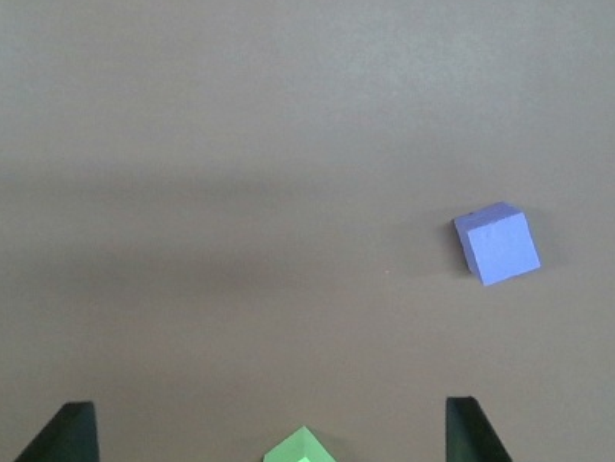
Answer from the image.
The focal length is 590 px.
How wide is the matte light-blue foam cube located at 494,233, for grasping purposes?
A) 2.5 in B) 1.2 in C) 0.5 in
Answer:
A) 2.5 in
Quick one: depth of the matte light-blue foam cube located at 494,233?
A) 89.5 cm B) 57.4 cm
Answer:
B) 57.4 cm
